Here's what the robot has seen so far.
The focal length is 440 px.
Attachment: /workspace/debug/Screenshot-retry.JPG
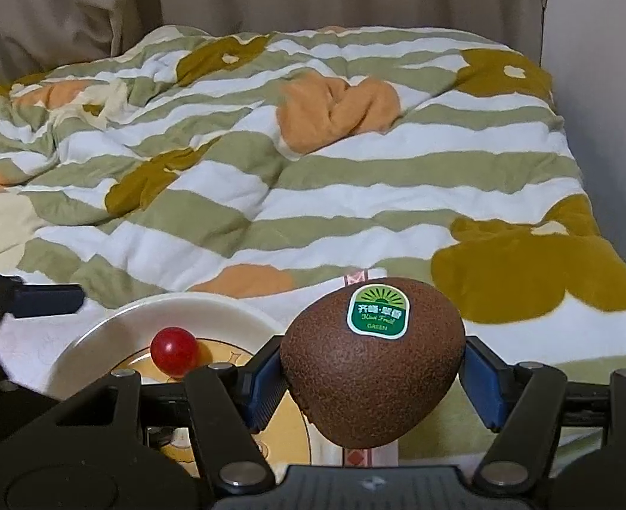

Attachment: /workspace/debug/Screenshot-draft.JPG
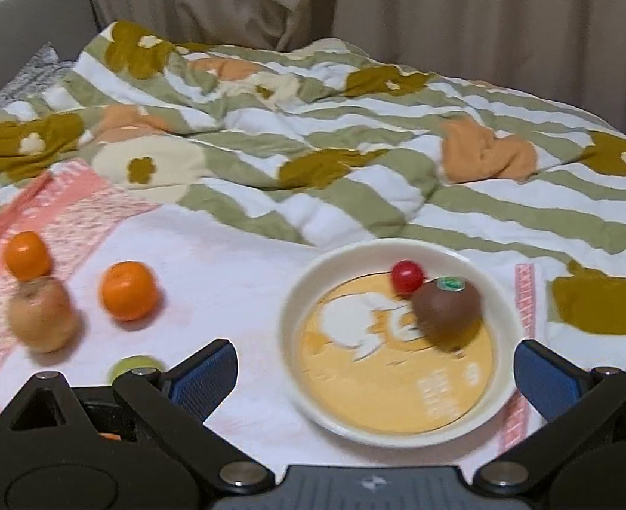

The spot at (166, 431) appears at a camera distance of 7 centimetres.
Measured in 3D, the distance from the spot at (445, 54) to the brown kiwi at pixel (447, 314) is 123 centimetres.
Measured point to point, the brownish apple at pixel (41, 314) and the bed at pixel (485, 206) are 74 centimetres apart.
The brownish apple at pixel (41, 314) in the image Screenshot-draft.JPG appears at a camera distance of 34 centimetres.
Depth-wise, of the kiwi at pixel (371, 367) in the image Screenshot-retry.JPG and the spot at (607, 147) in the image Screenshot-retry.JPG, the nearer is the kiwi at pixel (371, 367) in the image Screenshot-retry.JPG.
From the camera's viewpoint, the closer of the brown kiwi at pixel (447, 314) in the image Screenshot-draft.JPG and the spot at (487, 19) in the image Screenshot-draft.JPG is the brown kiwi at pixel (447, 314) in the image Screenshot-draft.JPG.
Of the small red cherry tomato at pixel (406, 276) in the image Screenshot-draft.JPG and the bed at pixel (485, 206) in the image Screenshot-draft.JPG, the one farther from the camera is the bed.
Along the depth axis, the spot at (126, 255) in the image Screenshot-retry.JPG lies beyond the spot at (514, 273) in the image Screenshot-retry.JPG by 17 centimetres.
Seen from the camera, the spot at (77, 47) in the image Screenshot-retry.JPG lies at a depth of 114 centimetres.
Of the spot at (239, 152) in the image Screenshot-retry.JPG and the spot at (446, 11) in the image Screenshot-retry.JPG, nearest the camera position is the spot at (239, 152) in the image Screenshot-retry.JPG.
